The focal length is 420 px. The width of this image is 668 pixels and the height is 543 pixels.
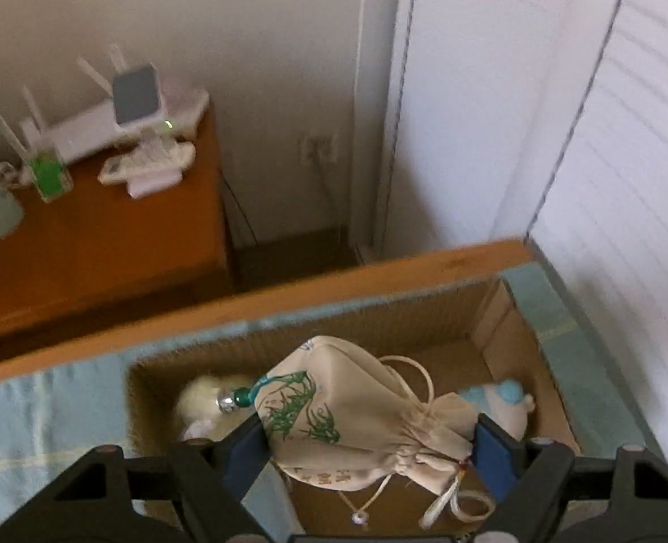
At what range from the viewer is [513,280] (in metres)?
0.333

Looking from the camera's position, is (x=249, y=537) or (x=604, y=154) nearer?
(x=249, y=537)

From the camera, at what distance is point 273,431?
0.122 m

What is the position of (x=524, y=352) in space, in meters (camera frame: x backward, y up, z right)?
(-0.228, -0.047, 0.112)

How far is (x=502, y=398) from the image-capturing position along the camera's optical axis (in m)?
0.210

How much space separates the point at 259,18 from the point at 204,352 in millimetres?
624

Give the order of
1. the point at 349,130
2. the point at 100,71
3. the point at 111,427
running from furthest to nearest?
the point at 349,130
the point at 100,71
the point at 111,427

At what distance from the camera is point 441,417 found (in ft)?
0.405

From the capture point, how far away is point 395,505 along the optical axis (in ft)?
0.717

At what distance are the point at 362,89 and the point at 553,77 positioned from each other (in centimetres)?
52.1

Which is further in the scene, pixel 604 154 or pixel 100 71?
pixel 100 71

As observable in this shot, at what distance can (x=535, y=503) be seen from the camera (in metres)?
0.063

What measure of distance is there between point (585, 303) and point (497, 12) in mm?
333

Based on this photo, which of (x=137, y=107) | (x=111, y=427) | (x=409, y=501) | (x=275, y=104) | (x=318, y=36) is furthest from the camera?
(x=275, y=104)

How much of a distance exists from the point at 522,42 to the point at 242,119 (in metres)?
0.544

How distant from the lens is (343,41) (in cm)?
69.0

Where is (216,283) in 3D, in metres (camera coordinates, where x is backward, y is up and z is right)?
(-0.459, -0.012, -0.132)

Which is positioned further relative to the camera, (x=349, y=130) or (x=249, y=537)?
(x=349, y=130)

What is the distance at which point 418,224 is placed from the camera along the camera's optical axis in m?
0.767

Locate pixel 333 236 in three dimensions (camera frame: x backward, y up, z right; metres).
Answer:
(-1.068, 0.090, -0.002)

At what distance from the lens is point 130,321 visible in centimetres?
44.7

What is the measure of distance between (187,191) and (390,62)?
0.456 metres

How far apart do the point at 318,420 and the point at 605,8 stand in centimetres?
32.7
